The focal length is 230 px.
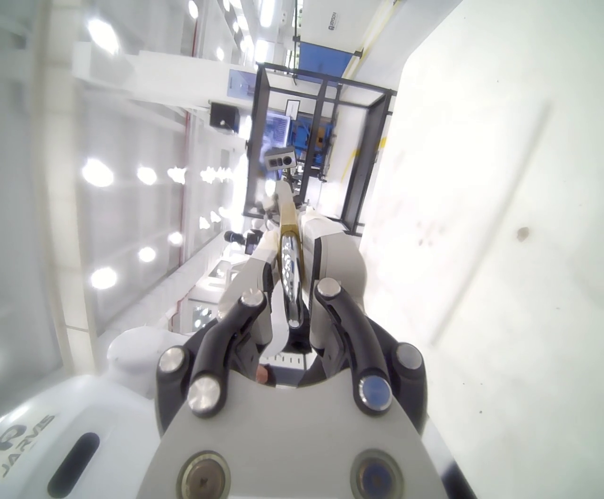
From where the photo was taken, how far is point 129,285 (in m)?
4.055

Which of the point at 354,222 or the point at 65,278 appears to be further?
the point at 65,278

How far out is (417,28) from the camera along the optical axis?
210.0 cm

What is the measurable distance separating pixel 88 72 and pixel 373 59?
393.9 centimetres

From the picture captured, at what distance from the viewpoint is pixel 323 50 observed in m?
4.228

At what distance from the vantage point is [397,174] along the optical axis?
482 mm

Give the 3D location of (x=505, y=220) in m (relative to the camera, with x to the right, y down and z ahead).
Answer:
(0.208, -0.020, 0.225)

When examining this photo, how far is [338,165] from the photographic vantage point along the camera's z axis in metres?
4.303

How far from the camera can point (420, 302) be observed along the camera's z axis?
0.336m

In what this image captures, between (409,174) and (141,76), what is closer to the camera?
(409,174)

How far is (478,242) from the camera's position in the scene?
0.832 feet

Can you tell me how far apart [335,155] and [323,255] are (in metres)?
4.751

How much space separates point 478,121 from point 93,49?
426.3cm

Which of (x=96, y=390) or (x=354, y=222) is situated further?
(x=354, y=222)

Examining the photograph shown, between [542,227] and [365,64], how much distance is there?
4.710m

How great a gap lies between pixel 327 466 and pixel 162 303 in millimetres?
5599

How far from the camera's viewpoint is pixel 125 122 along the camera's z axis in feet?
11.031

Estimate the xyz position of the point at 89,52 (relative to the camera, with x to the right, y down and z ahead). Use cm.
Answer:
(-261.1, -229.7, 245.7)

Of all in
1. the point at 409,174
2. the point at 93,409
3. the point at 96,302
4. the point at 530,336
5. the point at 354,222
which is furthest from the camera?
the point at 96,302

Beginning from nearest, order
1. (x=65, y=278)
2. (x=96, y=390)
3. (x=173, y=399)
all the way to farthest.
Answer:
(x=173, y=399) < (x=96, y=390) < (x=65, y=278)

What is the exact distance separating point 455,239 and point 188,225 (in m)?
5.933

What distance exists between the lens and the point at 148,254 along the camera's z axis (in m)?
4.425

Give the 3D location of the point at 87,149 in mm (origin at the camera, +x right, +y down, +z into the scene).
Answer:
(-2932, -1235, 2887)
